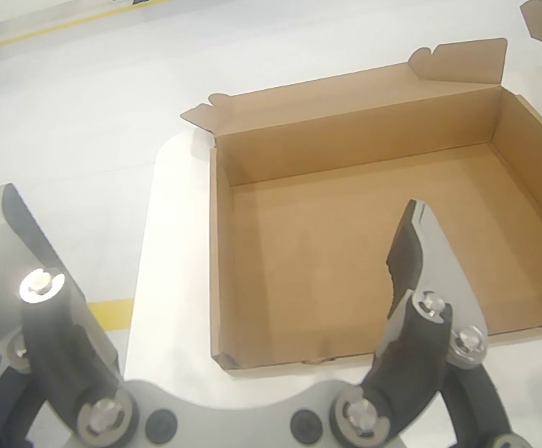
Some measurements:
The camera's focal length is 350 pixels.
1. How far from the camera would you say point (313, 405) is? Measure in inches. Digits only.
2.6
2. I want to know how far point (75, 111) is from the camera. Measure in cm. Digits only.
189.7
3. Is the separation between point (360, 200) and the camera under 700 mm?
Yep
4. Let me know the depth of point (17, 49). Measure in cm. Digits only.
258.9
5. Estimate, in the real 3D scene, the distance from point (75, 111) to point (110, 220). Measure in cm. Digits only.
95.2
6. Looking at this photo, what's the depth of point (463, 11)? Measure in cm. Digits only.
186.5
